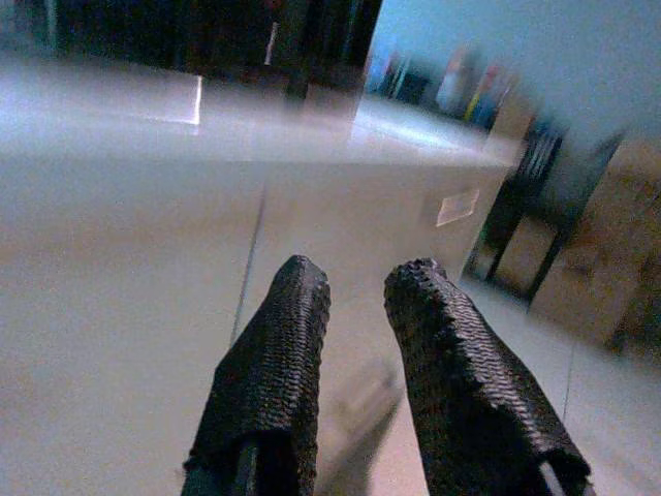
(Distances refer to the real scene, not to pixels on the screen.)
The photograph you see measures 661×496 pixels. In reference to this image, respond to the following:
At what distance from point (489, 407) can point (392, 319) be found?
0.041 meters

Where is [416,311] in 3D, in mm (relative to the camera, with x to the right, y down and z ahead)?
(17, 14, 82)

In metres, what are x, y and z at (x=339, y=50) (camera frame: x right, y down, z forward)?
(0.019, -0.419, 0.894)

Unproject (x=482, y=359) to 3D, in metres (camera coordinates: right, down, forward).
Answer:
(0.024, 0.018, 0.063)

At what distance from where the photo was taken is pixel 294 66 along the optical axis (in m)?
0.876

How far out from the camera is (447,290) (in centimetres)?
8.1

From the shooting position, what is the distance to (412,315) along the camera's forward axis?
3.32 inches

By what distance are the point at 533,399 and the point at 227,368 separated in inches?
1.84

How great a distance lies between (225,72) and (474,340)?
0.880 m

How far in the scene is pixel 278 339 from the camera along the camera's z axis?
0.222ft

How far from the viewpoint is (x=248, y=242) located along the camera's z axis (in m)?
0.291

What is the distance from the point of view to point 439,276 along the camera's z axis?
0.089 metres

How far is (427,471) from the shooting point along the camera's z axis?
2.69 inches

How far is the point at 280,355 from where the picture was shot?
6.5cm

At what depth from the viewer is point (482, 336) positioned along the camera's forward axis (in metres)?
0.068

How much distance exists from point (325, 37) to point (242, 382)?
0.940 m

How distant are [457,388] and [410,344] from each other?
2.1 cm

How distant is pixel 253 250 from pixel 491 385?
25.3cm
